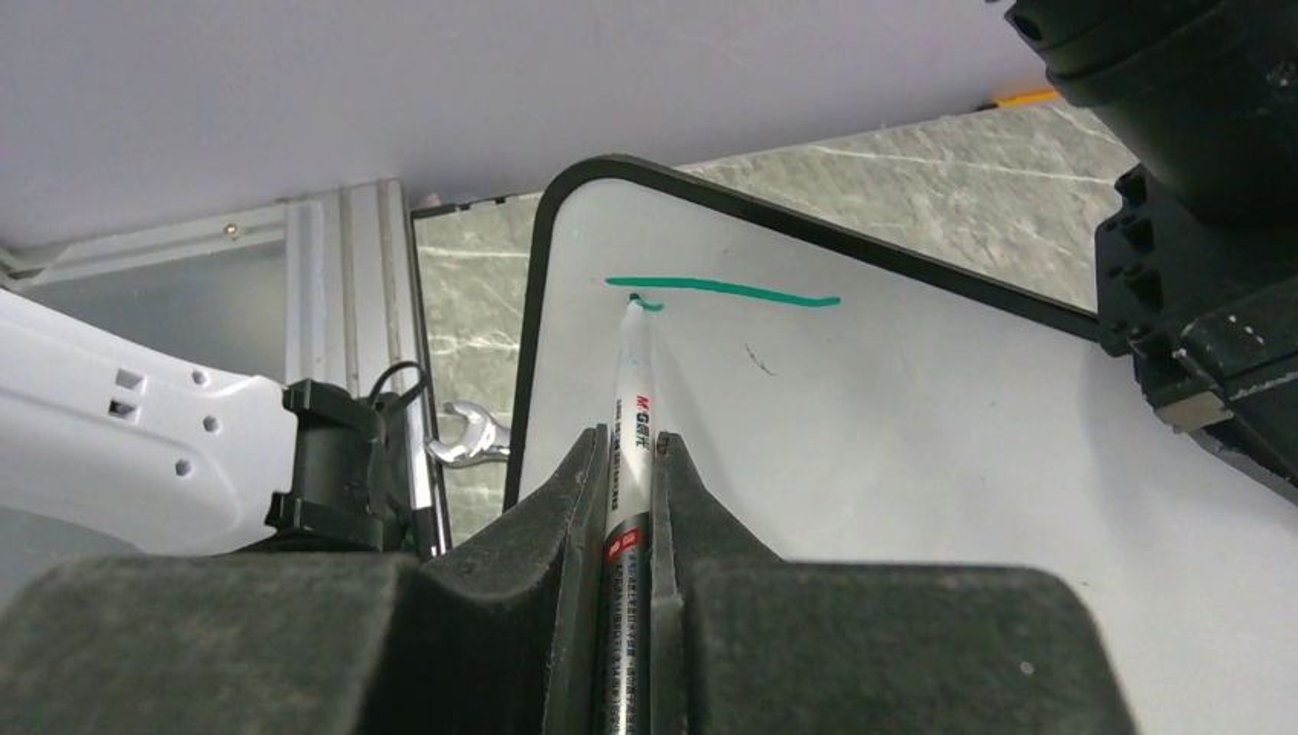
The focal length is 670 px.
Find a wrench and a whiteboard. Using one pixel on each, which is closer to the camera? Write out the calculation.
Wrench: at (479, 447), depth: about 42.7 cm
Whiteboard: at (913, 429), depth: about 17.3 cm
Comparison: 17.3 < 42.7
Closer: whiteboard
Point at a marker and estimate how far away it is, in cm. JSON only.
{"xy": [623, 593], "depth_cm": 9.9}
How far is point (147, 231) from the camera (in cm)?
50.8
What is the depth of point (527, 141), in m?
0.541
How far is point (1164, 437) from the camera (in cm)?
15.7
